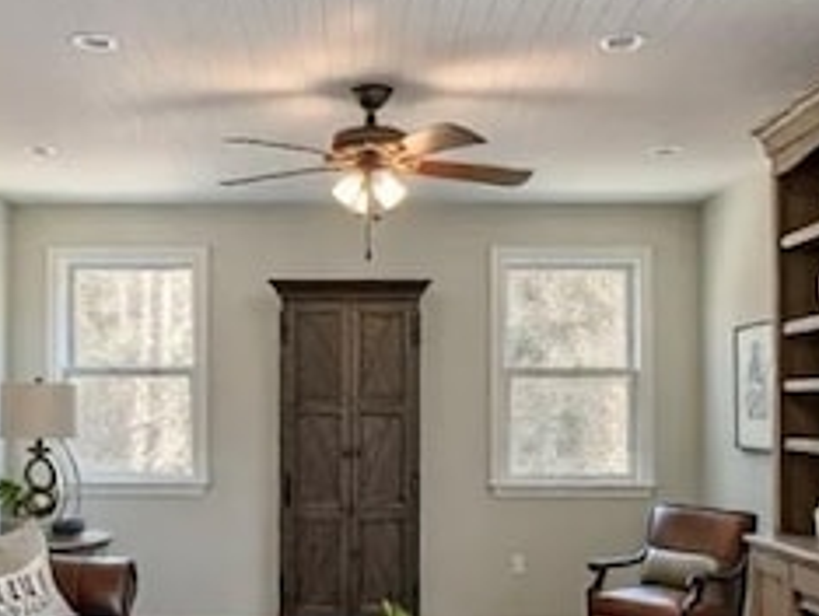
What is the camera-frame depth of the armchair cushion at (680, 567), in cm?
652.0
